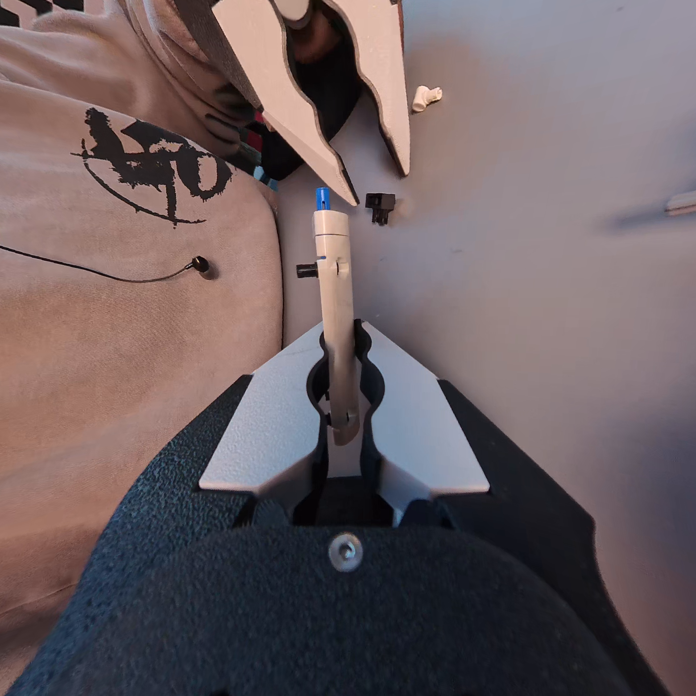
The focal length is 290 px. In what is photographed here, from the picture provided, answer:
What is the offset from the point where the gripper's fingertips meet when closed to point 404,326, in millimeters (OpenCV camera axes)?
(31, 2, 7)

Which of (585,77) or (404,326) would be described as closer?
(585,77)

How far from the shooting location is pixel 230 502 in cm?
6.0

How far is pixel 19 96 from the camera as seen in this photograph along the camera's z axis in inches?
8.84

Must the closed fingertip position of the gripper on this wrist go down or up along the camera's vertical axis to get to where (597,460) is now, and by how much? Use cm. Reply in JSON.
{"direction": "down", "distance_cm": 4.9}

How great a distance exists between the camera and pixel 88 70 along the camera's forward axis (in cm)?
26.1

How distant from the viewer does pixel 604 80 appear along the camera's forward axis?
97 millimetres

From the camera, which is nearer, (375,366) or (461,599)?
(461,599)

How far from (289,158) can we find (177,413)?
0.831 feet

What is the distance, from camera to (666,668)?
0.245 feet

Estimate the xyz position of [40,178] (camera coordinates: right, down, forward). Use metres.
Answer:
(-0.236, -0.130, 0.224)

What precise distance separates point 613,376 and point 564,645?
77 mm

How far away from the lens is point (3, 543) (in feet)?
0.58

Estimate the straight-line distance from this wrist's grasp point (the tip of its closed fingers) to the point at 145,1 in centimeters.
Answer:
33.2

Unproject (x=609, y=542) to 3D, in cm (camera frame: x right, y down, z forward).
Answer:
(7.7, 5.7, 8.6)

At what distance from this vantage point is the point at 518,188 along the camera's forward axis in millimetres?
116

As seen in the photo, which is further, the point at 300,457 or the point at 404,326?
the point at 404,326

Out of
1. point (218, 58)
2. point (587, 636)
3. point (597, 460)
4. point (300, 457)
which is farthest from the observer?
point (218, 58)

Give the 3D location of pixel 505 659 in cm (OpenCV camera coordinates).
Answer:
(2.1, 4.2, 3.9)

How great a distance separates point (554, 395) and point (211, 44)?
0.21 meters

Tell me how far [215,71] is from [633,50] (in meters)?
0.31

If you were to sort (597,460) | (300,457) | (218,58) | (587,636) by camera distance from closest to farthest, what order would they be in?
1. (587,636)
2. (300,457)
3. (597,460)
4. (218,58)

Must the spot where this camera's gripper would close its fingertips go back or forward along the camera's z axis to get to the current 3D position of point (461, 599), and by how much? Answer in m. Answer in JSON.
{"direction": "back", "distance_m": 0.108}

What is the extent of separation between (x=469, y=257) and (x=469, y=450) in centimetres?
9.2

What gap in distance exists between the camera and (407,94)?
173 mm

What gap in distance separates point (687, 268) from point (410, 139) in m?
0.14

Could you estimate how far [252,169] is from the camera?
0.40 metres
